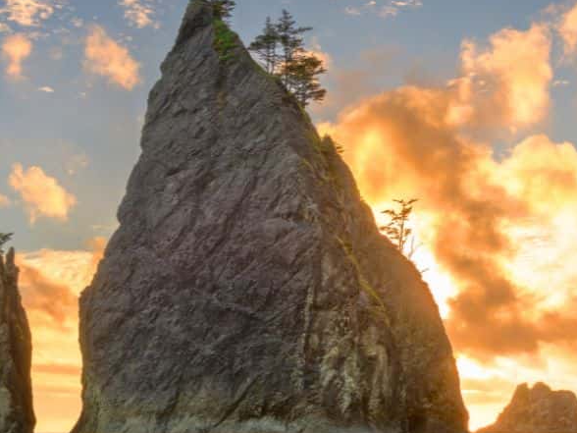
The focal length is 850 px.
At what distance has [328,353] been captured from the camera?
228 ft

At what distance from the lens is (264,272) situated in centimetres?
7308

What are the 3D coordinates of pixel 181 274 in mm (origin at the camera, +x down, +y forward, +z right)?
(5261, 75910, -9716)

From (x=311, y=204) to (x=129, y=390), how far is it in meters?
22.7

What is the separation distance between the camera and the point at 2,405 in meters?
74.4

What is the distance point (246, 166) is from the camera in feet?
257

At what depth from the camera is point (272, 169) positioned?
3036 inches

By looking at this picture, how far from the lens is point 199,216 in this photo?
78.0 metres

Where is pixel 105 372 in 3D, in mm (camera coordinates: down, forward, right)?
(13971, 74193, -16341)

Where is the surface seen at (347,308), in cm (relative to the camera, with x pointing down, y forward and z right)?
(777, 7136, 492)

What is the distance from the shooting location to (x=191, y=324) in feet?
241

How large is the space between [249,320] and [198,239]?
373 inches

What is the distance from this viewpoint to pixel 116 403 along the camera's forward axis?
72569 millimetres

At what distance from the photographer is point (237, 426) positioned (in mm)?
67969

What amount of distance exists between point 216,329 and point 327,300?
9888 mm

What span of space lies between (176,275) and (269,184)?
11.8 meters

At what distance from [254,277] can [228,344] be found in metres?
6.24

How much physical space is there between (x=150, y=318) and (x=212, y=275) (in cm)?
687
